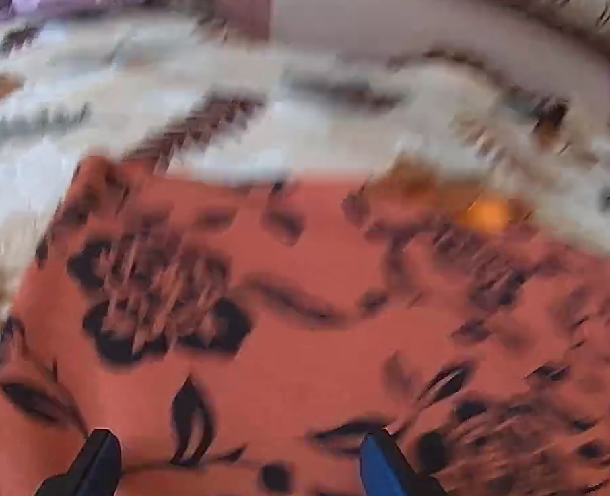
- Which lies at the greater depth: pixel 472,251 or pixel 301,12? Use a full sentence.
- Depth comparison of pixel 472,251 and pixel 301,12: the farther is pixel 301,12.
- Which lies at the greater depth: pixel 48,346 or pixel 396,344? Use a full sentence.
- Depth comparison of pixel 48,346 and pixel 396,344: the farther is pixel 396,344.
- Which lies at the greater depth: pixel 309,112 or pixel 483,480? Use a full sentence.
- Depth comparison of pixel 309,112 and pixel 483,480: the farther is pixel 309,112.
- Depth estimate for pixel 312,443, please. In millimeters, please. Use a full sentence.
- Pixel 312,443 appears at a camera distance of 127 millimeters.
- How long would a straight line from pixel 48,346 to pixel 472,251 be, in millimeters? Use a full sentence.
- The 3D distance between pixel 48,346 and pixel 472,251 comes to 221 millimeters.
